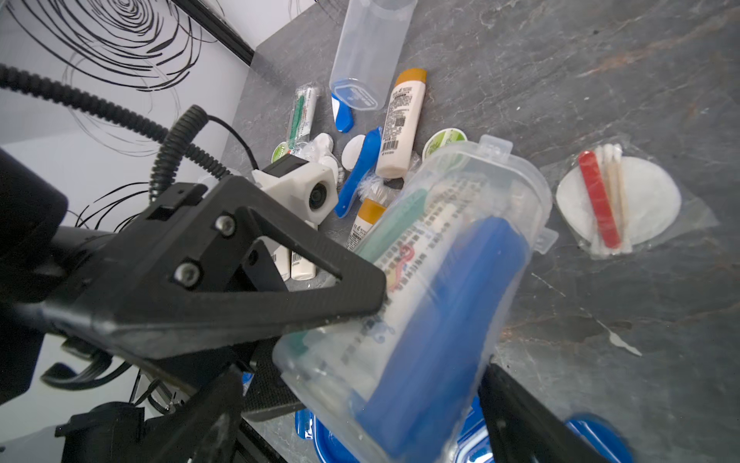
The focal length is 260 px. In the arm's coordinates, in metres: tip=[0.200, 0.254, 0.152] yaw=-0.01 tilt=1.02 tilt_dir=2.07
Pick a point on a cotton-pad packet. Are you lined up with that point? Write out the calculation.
Cotton-pad packet: at (617, 201)
Going straight down, the gripper lands at: (364, 378)
Gap right in the image ≈ 0.103 m
Gap up in the image ≈ 0.092 m
Image right, in the arm's axes = (cos(yaw), sin(yaw)) = (cos(-0.01), sin(-0.01)) = (1.000, -0.010)
Image up, in the arm's axes = (-sin(yaw), cos(yaw)) = (0.010, 1.000)
Move = gap right · image right + gap up · image up = 0.103 · (1.000, -0.010) + 0.092 · (0.010, 1.000) = (0.104, 0.091) m
Goal = tip + move = (0.200, 0.254) + (0.104, 0.091) = (0.304, 0.345) m
Length of the move = √(0.104² + 0.091²) = 0.138 m
Lined up (within 0.02 m)? 0.138 ≥ 0.02, so no
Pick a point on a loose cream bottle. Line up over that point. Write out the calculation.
Loose cream bottle: at (400, 124)
Going straight down, the gripper lands at: (364, 378)
Gap right in the image ≈ -0.039 m (measured parallel to the ground, though from here the point appears right of the landing spot)
Gap up in the image ≈ 0.210 m
Image right, in the arm's axes = (cos(yaw), sin(yaw)) = (cos(-0.01), sin(-0.01)) = (1.000, -0.010)
Image up, in the arm's axes = (-sin(yaw), cos(yaw)) = (0.010, 1.000)
Move = gap right · image right + gap up · image up = -0.039 · (1.000, -0.010) + 0.210 · (0.010, 1.000) = (-0.037, 0.210) m
Goal = tip + move = (0.200, 0.254) + (-0.037, 0.210) = (0.163, 0.464) m
Length of the move = √((-0.037)² + 0.210²) = 0.213 m
Lined up before the move (within 0.02 m)? 0.213 ≥ 0.02, so no
